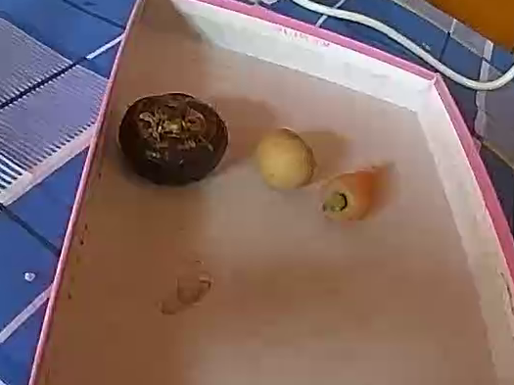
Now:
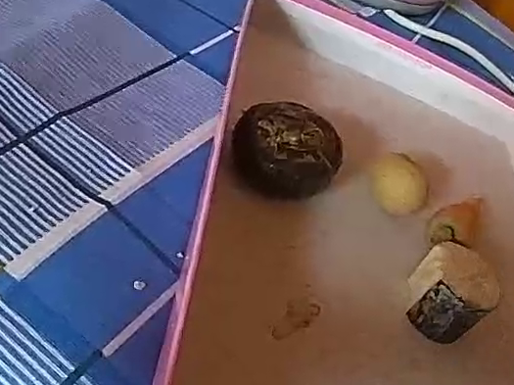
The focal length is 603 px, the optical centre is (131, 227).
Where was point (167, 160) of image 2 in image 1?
[59, 160]
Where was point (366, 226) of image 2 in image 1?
[256, 202]
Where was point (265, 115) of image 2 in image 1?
[147, 107]
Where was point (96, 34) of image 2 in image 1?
out of view
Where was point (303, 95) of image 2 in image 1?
[192, 85]
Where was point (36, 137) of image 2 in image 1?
out of view
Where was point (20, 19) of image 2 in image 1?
out of view
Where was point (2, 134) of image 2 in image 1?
out of view
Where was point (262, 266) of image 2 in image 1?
[151, 250]
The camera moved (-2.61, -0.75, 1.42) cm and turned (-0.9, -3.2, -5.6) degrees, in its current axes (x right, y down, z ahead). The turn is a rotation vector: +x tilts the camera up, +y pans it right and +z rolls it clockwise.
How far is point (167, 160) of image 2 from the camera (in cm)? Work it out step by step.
Same point in image 1: (59, 160)
Lens distortion: small
With the camera's turn undone = (59, 160) rotated by (0.9, 3.2, 5.6) degrees = (100, 146)
Parallax in x = 100 − 167 = -67 px
Pixels from centre = 100 − 131 = -31 px
Depth = (focal length × move right − pixels from centre × move ahead) ÷ parallax = (603 × (-2.61) − (-31) × 1.42) ÷ (-67) = (-1573.83 − (-44.02)) ÷ (-67) = -1529.81 ÷ (-67) = 22.8 cm
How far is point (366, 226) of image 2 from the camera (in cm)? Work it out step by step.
Same point in image 1: (256, 202)
Lens distortion: too large to triangulate
Depth ≈ 22.9 cm
